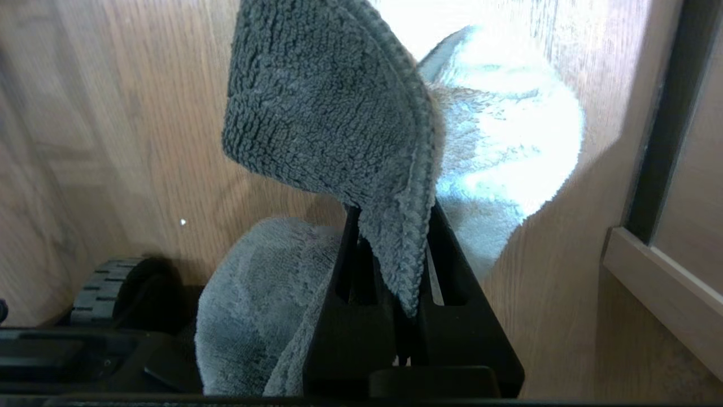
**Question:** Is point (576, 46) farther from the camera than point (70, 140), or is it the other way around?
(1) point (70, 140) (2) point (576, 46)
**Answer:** 1

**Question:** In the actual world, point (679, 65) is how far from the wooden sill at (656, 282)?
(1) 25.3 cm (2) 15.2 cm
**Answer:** 1

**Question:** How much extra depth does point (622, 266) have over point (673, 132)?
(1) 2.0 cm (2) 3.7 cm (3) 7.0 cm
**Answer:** 3

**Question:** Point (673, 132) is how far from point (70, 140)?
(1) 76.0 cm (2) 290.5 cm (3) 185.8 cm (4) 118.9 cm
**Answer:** 1

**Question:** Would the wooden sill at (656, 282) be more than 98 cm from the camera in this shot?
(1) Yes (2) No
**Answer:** 2

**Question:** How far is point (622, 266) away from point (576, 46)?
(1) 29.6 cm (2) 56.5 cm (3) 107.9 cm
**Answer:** 1

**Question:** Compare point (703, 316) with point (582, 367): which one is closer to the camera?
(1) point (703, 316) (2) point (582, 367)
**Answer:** 1

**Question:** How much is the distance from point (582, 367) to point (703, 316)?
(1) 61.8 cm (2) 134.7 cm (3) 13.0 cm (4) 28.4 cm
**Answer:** 4

